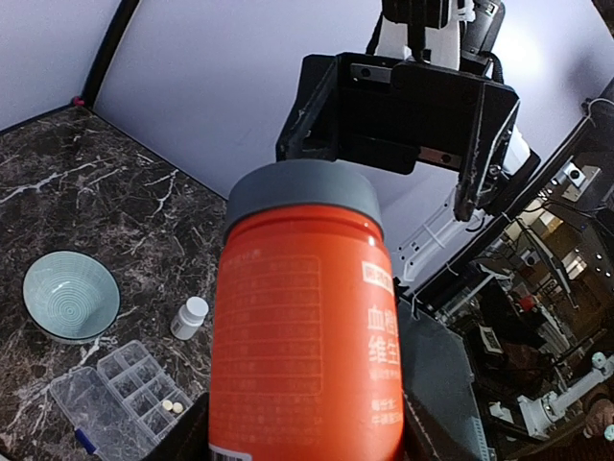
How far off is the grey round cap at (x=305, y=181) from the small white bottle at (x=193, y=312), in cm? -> ~33.0 cm
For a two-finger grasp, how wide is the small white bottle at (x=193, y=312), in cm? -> ~3.2 cm
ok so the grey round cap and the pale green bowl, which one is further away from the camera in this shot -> the pale green bowl
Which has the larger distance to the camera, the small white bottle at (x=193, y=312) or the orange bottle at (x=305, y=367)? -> the small white bottle
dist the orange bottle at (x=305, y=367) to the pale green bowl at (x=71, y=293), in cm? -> ~36.6 cm
